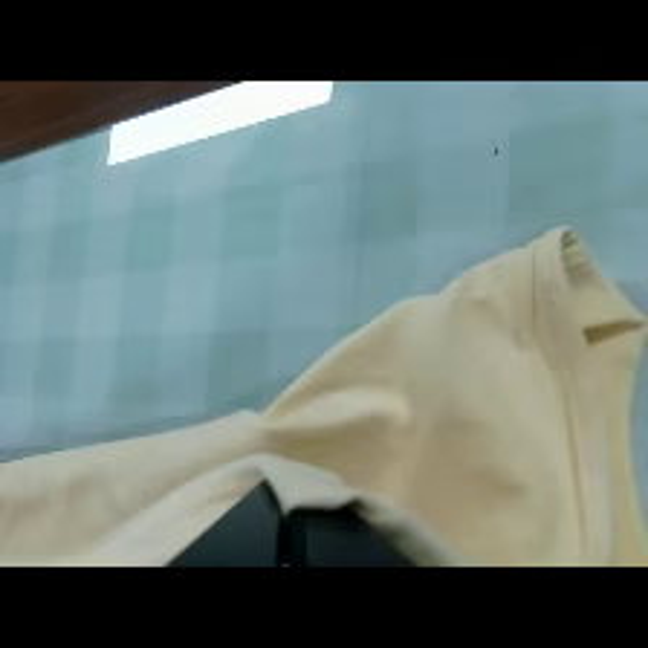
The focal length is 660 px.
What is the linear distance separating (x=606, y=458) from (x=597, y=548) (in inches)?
1.27

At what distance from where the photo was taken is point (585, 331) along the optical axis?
255 mm

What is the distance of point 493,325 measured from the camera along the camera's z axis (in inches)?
10.35

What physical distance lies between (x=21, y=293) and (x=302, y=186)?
24.6 cm

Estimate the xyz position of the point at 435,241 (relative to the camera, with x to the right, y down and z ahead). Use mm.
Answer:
(71, -54, 304)

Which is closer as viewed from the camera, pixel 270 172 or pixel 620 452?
pixel 620 452

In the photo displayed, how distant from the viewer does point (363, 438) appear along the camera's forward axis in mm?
275

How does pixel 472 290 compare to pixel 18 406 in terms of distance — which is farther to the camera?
pixel 18 406

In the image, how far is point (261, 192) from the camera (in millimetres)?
370

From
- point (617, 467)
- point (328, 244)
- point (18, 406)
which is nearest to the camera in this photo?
point (617, 467)

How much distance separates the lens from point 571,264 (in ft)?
0.848

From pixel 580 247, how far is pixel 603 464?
0.083 m

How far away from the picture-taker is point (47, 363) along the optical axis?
45.0cm

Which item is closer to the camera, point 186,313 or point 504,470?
point 504,470

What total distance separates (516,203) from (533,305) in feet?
0.169

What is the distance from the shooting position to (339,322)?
326 millimetres

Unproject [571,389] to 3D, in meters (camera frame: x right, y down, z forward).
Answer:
(0.110, 0.011, 0.251)

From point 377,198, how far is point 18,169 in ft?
1.055

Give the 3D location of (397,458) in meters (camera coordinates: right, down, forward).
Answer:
(0.048, 0.040, 0.271)

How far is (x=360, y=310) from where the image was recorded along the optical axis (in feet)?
1.053

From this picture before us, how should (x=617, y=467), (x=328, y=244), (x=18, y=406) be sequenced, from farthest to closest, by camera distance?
(x=18, y=406)
(x=328, y=244)
(x=617, y=467)

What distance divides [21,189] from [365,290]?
1.050 ft

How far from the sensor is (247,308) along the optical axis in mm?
363
